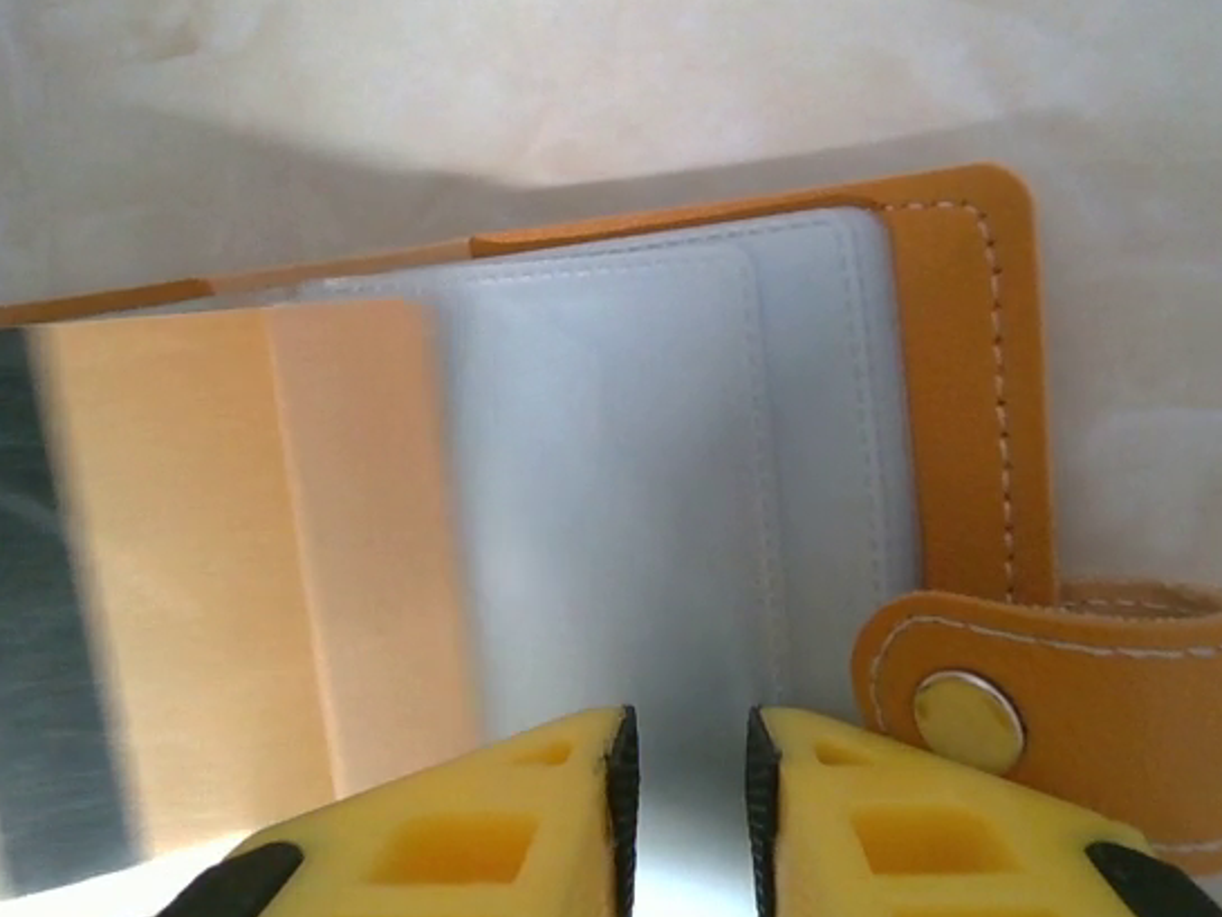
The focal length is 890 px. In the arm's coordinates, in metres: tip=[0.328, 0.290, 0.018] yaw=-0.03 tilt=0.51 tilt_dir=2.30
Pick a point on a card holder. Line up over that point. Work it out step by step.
Card holder: pixel (969, 386)
Spot straight below the gripper: (698, 749)
Error right in the image ≈ 0.026 m
Error up in the image ≈ 0.039 m
Image right, in the arm's axes = (cos(yaw), sin(yaw)) = (cos(-0.03), sin(-0.03)) = (1.000, -0.030)
Image up, in the arm's axes = (-sin(yaw), cos(yaw)) = (0.030, 1.000)
Move = error right × image right + error up × image up = 0.026 × (1.000, -0.030) + 0.039 × (0.030, 1.000) = (0.027, 0.038) m
Target = tip + move = (0.328, 0.290) + (0.027, 0.038) = (0.355, 0.328) m
Distance to move = √(0.027² + 0.038²) = 0.047 m
Lined up already (within 0.02 m)? 0.047 ≥ 0.02, so no
